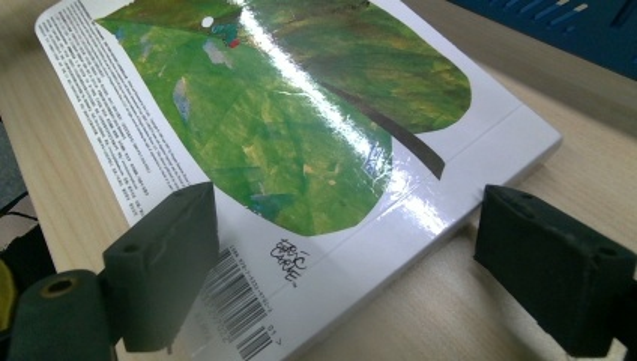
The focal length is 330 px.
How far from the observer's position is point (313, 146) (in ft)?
0.329

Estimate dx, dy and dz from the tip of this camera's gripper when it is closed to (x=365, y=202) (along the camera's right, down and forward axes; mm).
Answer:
(4, 0, -21)

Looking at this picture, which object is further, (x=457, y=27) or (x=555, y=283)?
(x=457, y=27)

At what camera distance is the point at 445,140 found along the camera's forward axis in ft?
0.310

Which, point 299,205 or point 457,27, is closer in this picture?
point 299,205

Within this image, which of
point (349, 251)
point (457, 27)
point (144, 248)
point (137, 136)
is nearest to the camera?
point (144, 248)

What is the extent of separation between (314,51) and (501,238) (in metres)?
0.086

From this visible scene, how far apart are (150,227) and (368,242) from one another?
0.172ft

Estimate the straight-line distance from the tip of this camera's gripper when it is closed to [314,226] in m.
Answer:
0.024

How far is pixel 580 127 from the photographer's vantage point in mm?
117

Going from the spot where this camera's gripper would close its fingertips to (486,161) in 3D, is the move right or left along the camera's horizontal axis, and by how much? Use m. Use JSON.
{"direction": "right", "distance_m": 0.038}

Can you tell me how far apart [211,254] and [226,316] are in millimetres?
17

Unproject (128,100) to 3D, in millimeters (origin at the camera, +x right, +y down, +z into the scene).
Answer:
(-75, -32, 128)

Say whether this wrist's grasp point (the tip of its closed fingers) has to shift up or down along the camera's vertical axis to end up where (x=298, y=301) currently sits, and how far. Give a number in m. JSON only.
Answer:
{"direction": "down", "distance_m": 0.025}

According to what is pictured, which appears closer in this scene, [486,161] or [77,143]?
[486,161]

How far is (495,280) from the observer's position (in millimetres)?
102

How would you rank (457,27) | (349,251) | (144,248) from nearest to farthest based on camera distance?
1. (144,248)
2. (349,251)
3. (457,27)

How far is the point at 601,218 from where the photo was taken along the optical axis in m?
0.103

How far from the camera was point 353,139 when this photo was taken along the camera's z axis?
0.099 meters

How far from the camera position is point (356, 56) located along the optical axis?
0.371 ft

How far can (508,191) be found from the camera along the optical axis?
78mm

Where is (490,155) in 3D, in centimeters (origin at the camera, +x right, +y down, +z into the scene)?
(4.8, -0.7, 9.1)

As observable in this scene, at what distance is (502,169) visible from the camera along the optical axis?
0.089 meters

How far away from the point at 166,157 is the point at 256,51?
0.169ft

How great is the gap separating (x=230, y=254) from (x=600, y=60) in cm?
15.2

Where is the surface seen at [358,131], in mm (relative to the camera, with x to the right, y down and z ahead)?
(12, -15, 100)
